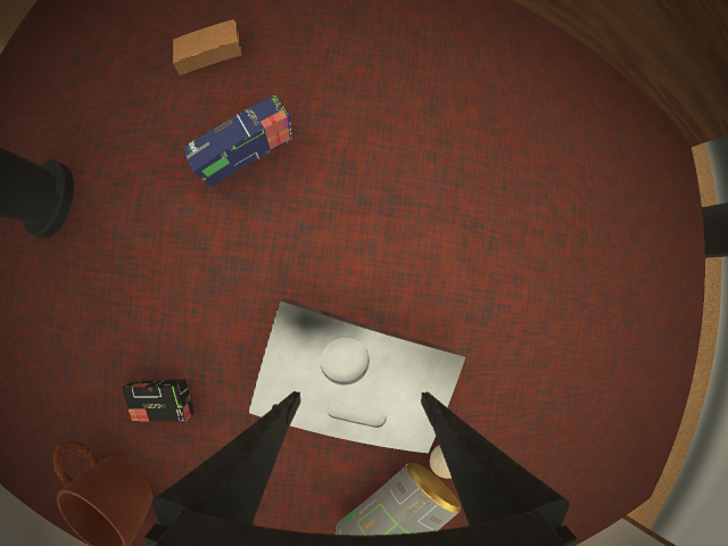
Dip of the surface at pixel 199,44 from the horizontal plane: 0 deg
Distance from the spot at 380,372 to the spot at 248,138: 214 millimeters
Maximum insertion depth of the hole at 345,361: 8 millimeters
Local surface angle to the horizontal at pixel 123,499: 87 deg
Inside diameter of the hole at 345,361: 39 millimeters
